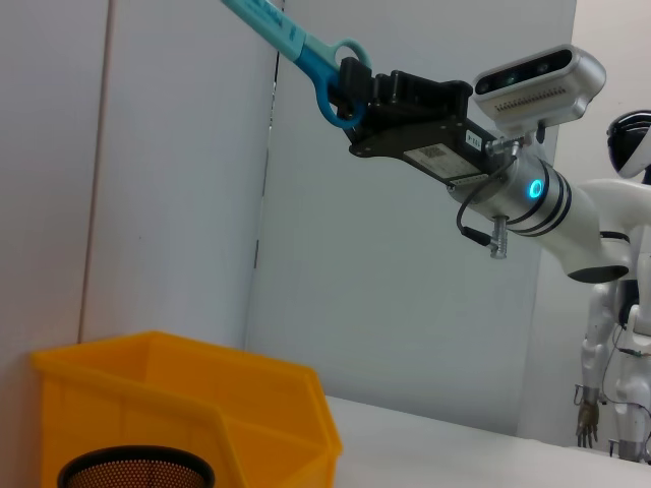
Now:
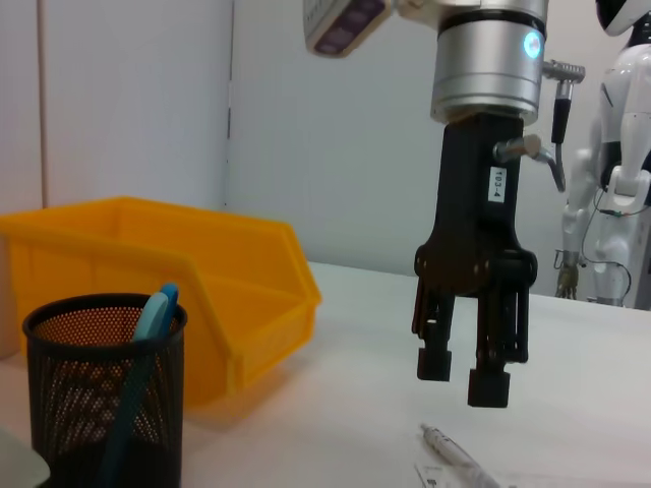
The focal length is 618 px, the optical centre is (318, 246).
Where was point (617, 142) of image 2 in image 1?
[634, 281]
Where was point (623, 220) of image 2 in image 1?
[643, 360]
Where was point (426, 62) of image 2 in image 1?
[447, 209]
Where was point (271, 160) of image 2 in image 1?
[294, 292]
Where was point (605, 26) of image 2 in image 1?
[618, 169]
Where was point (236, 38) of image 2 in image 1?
[269, 178]
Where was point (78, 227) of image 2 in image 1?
[109, 362]
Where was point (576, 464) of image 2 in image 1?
out of view
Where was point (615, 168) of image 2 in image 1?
[633, 306]
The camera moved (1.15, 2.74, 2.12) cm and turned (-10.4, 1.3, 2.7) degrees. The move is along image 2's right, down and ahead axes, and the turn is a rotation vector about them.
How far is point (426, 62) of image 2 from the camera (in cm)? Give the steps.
Match in image 1: (447, 209)
Lens distortion: small
With the camera's turn undone = (447, 209) rotated by (10.4, -1.3, -2.7) degrees = (431, 88)
Disparity in y = 88 − 62 = 26 px
Pixels from centre = 88 − 246 = -158 px
Depth = (focal length × move down − pixels from centre × move ahead) ÷ disparity = (618 × 2.74 − (-158) × 2.12) ÷ 26 = (1693.32 − (-334.96)) ÷ 26 = 2028.28 ÷ 26 = 78.0 cm
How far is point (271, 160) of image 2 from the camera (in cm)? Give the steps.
Match in image 1: (294, 292)
Lens distortion: small
With the camera's turn undone = (294, 292) rotated by (10.4, -1.3, -2.7) degrees = (279, 181)
Disparity in y = 181 − 160 = 21 px
Pixels from centre = 181 − 246 = -65 px
Depth = (focal length × move down − pixels from centre × move ahead) ÷ disparity = (618 × 2.74 − (-65) × 2.12) ÷ 21 = (1693.32 − (-137.8)) ÷ 21 = 1831.12 ÷ 21 = 87.2 cm
